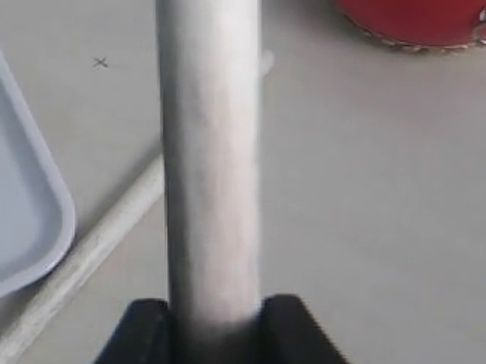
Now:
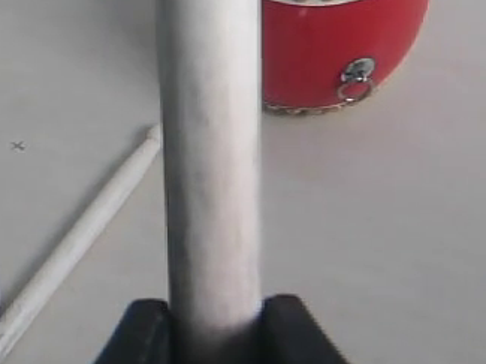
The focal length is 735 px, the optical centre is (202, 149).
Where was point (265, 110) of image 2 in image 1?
[379, 46]
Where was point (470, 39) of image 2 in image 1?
out of view
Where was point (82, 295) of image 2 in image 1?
[164, 234]
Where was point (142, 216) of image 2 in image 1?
hidden
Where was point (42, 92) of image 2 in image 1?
[131, 4]
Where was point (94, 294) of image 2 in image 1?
hidden
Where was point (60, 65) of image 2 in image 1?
out of view
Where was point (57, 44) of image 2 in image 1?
out of view
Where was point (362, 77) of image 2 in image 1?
out of view
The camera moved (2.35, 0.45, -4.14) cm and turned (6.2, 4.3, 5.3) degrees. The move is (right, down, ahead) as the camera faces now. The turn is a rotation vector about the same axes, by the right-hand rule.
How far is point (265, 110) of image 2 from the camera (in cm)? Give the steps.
Same point in image 1: (379, 46)
Lens distortion: small
Corrected for the turn = (379, 46) rotated by (-6.2, -4.3, -5.3) degrees = (314, 114)
Parallax in x = 314 - 265 = 49 px
Pixels from centre = 314 - 202 = 112 px
Depth = (focal length * move right - pixels from centre * move ahead) / parallax = (735 * 2.35 - 112 * (-4.14)) / 49 = (1727.25 - (-463.68)) / 49 = 2190.93 / 49 = 44.7 cm
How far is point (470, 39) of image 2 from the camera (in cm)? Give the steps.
Same point in image 1: out of view, so can't triangulate
Estimated depth ≈ 47.9 cm
